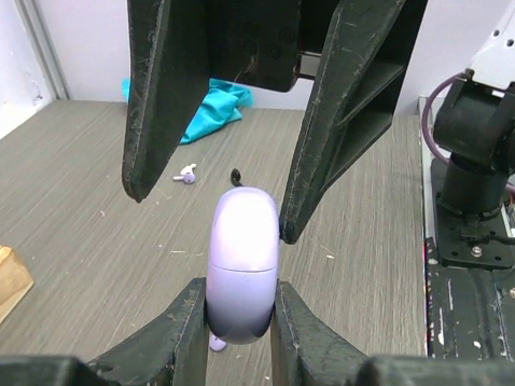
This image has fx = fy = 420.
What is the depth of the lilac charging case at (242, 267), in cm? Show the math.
True size ≈ 4.5 cm
Edge pixels: (235, 343), (250, 188)
Apparent size = sqrt((250 - 235)^2 + (343 - 188)^2) = 156 px
Depth = focal length * true size / apparent size = 420 * 4.5 / 156 = 12.1 cm
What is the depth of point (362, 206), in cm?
51.6
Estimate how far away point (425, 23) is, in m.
0.641
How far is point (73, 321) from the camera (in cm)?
41.7
